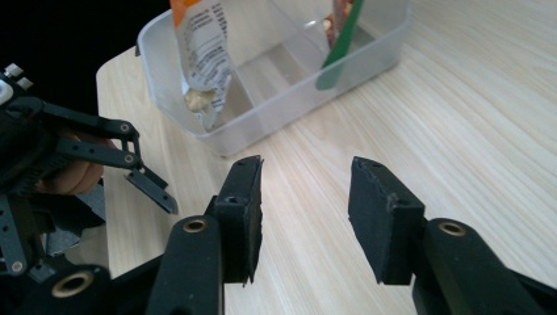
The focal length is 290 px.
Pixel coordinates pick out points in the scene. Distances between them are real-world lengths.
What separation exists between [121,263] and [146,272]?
0.245 meters

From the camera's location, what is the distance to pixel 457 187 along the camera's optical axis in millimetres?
214

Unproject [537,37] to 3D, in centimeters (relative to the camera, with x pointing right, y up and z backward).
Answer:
(23.6, 11.0, -25.7)

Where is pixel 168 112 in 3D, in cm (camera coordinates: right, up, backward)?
(-9.2, 4.0, -24.2)

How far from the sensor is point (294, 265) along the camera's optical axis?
22.1 centimetres

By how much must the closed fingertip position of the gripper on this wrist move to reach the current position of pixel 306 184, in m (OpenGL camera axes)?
(0.017, -0.015, -0.141)

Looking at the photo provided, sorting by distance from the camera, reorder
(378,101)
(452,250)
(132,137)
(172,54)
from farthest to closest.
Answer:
(172,54) → (378,101) → (132,137) → (452,250)

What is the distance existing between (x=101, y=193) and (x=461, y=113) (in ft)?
4.513

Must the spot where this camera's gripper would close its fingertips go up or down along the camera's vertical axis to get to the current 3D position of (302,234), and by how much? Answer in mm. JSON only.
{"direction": "down", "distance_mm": 53}

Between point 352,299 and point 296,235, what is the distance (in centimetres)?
6.2

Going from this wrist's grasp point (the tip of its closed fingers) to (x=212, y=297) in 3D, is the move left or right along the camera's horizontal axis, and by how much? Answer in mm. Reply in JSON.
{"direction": "left", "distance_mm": 20}

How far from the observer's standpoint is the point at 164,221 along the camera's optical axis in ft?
0.910

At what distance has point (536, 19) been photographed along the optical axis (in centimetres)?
26.7

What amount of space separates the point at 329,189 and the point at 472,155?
115 mm

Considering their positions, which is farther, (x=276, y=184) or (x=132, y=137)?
(x=276, y=184)

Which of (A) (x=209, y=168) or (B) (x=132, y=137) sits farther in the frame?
(A) (x=209, y=168)

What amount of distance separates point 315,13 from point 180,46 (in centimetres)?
20.8

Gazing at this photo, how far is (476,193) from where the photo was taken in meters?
0.208

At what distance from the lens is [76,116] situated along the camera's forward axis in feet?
0.616

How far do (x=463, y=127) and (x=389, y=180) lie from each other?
0.197 m

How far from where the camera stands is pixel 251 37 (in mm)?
342

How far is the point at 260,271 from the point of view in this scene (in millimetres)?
227

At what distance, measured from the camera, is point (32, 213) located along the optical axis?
0.182 metres

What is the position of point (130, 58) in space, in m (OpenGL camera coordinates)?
(-0.234, 0.160, -0.451)

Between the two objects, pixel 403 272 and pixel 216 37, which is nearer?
pixel 403 272

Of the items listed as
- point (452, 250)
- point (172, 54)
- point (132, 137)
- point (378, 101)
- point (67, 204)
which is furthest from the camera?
point (67, 204)

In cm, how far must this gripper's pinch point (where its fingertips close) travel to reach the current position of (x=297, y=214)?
13.6
